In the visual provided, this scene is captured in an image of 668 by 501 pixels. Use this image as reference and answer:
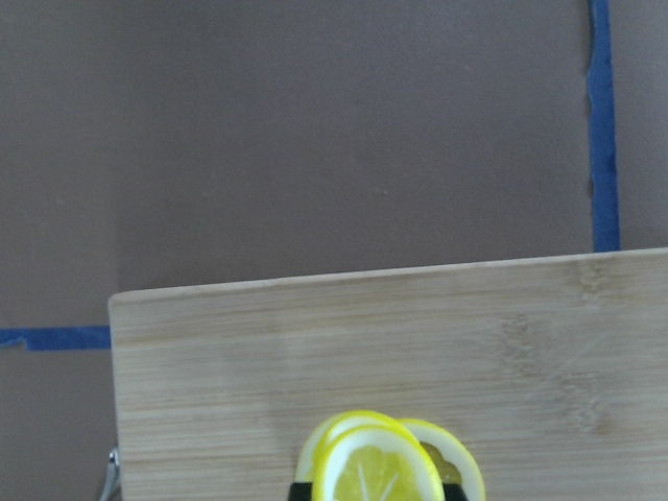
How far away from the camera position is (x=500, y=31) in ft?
0.65

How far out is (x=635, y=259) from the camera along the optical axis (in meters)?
0.18

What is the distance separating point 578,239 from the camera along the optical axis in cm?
19.5

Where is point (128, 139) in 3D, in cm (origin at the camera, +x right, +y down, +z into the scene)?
(-9.0, -4.8, 21.1)

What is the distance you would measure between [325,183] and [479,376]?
98mm

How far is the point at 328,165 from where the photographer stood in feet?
0.67

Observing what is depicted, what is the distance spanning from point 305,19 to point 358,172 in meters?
0.07

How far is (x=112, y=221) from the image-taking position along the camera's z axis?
0.21 meters

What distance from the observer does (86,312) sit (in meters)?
0.21

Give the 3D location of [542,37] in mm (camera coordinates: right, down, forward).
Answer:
(85, -87, 197)

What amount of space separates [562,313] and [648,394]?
0.04 m

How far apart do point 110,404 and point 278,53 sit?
168mm

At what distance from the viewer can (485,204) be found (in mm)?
198

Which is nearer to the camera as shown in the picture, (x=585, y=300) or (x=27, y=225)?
(x=585, y=300)

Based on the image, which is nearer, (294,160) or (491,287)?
(491,287)

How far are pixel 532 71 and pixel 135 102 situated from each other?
6.65 inches

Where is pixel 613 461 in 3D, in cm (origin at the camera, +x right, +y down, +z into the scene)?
(10.3, 7.9, 17.9)

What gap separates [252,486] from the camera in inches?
7.41

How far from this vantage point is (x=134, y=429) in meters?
0.19

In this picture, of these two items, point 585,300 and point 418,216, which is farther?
point 418,216

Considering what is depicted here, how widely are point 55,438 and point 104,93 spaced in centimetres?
15.3
